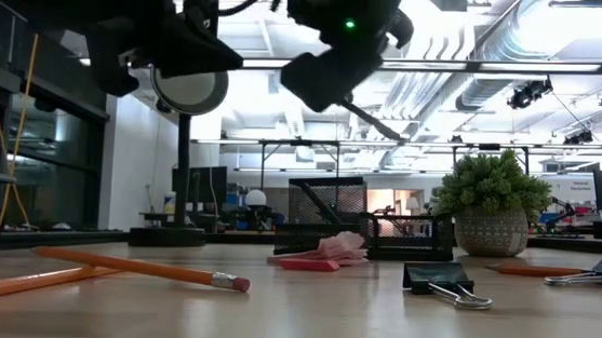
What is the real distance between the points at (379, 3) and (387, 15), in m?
0.02
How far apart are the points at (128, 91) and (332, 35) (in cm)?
21.4
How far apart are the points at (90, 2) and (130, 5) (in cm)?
5.1
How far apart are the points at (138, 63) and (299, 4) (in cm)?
17.0
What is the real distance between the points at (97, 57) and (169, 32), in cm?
7.1
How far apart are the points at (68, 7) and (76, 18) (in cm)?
1.1
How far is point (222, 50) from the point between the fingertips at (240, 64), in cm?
2.2
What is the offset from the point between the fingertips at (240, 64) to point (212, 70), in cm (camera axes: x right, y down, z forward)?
-2.9, 0.7, 0.0
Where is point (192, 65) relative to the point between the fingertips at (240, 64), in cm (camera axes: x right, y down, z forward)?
-4.8, 0.3, -0.4
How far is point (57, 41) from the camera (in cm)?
38.4
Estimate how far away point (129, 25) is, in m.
0.30
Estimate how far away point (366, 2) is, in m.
0.32
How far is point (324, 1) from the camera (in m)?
0.37
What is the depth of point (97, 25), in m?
0.28
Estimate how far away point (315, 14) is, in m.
0.37
